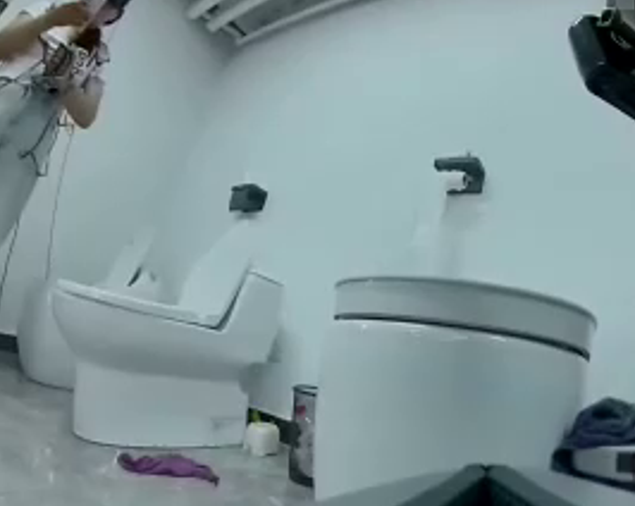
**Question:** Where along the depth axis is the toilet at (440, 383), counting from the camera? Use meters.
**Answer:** 0.279 meters

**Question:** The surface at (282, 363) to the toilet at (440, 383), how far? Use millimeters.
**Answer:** 1279 millimeters

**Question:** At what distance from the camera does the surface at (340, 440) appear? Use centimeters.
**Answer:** 32.6 centimeters

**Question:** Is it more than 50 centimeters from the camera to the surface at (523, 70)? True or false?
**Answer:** true

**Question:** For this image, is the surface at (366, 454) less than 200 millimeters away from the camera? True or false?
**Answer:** false

